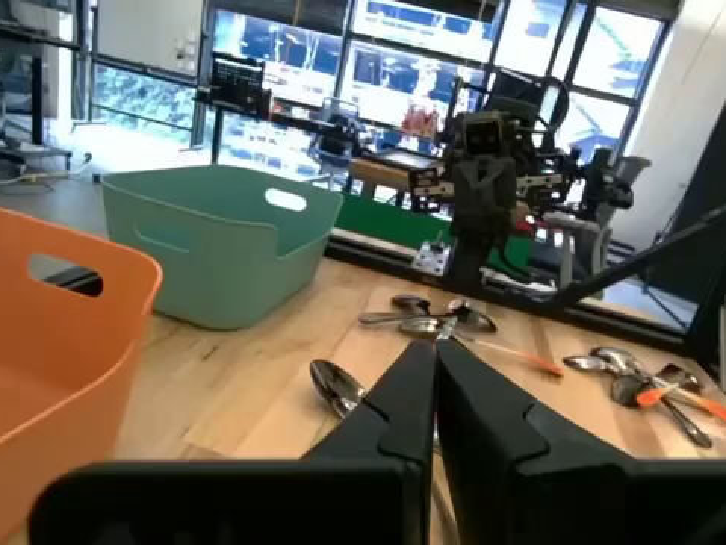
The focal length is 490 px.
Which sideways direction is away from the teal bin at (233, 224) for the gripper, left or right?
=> Right
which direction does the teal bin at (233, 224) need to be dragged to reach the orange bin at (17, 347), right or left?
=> Left
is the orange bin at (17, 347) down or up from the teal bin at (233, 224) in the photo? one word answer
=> Down
